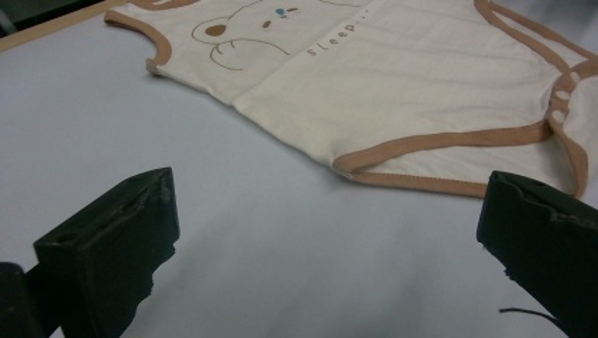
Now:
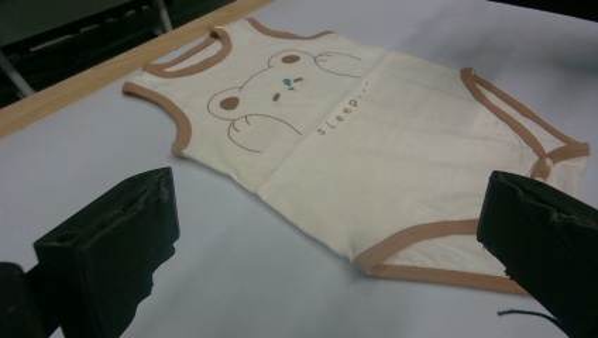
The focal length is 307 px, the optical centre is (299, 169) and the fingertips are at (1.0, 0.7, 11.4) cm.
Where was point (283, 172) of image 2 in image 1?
[264, 87]
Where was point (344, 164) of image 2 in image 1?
[334, 80]
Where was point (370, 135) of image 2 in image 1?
[366, 56]
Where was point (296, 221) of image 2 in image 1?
[273, 130]
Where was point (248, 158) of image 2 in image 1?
[228, 75]
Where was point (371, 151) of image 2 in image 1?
[366, 69]
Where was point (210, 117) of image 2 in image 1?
[193, 42]
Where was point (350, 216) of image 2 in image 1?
[335, 125]
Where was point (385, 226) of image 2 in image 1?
[375, 135]
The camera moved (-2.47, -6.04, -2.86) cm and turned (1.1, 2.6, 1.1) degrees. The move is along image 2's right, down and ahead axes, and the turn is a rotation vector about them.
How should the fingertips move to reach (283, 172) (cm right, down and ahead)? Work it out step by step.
Match in image 1: (264, 87)
Lens distortion: small
With the camera's turn undone = (264, 87) rotated by (-1.1, -2.6, -1.1) degrees = (248, 94)
Disparity in y = 94 - 172 = -78 px
Pixels from centre = 94 - 169 = -75 px
Depth = (focal length × move down - pixels from centre × move ahead) / disparity = (307 × (-6.04) - (-75) × (-2.86)) / (-78) = (-1854.28 - 214.5) / (-78) = -2068.78 / (-78) = 26.5 cm
Right of the camera = (x - centre x) × depth / focal length = (283 - 299) × 26.5 / 307 = -1.4 cm
Down from the camera = (y - centre y) × depth / focal length = (172 - 169) × 26.5 / 307 = 0.3 cm
Offset = (right, down, depth) - fingertips = (-1.4, 0.3, 26.5) - (1.0, 0.7, 11.4) = (-2.4, -0.4, 15.1) cm
Is that point where the fingertips would close? no
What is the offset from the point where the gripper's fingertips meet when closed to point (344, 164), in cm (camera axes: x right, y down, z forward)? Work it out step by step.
Match in image 1: (334, 80)
Lens distortion: small
With the camera's turn undone = (334, 80) rotated by (-1.1, -2.6, -1.1) degrees = (318, 86)
Disparity in y = 86 - 164 = -78 px
Pixels from centre = 86 - 169 = -83 px
Depth = (focal length × move down - pixels from centre × move ahead) / disparity = (307 × (-6.04) - (-83) × (-2.86)) / (-78) = (-1854.28 - 237.38) / (-78) = -2091.66 / (-78) = 26.8 cm
Right of the camera = (x - centre x) × depth / focal length = (344 - 299) × 26.8 / 307 = 3.9 cm
Down from the camera = (y - centre y) × depth / focal length = (164 - 169) × 26.8 / 307 = -0.4 cm
Offset = (right, down, depth) - fingertips = (3.9, -0.4, 26.8) - (1.0, 0.7, 11.4) = (2.9, -1.1, 15.4) cm
Is that point where the fingertips would close? no
